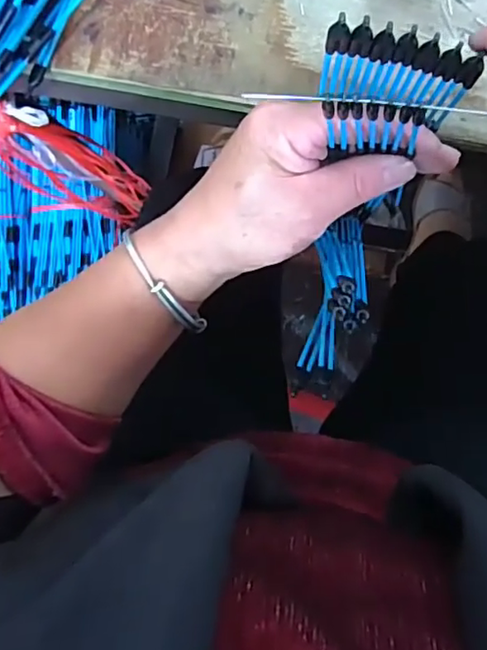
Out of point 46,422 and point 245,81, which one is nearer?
point 46,422

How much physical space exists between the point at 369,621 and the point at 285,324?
910 millimetres

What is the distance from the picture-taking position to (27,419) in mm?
268

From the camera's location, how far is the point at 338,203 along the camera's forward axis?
24.3cm

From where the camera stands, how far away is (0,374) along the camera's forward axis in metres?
0.269

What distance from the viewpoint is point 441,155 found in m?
0.250

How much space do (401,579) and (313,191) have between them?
0.149 m

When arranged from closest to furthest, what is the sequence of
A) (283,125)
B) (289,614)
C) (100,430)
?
1. (289,614)
2. (283,125)
3. (100,430)

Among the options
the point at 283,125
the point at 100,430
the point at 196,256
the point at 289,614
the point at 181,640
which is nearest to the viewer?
the point at 181,640

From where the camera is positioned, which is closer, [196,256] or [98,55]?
[196,256]

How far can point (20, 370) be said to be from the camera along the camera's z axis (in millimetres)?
272

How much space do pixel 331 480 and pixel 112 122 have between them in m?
0.629

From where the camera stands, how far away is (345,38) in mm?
188

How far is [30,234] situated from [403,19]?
0.627 metres

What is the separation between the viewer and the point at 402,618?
202 millimetres

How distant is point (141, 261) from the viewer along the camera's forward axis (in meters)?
0.263

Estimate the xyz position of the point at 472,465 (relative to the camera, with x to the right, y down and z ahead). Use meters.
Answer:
(0.170, 0.102, 0.432)

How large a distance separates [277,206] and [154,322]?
0.080 meters

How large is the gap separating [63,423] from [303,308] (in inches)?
33.35

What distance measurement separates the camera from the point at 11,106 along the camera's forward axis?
0.412 m

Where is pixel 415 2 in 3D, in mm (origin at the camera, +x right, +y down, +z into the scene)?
(97, -184, 297)

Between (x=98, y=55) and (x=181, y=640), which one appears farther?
(x=98, y=55)

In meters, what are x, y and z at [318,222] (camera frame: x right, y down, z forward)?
(0.033, -0.045, 0.245)
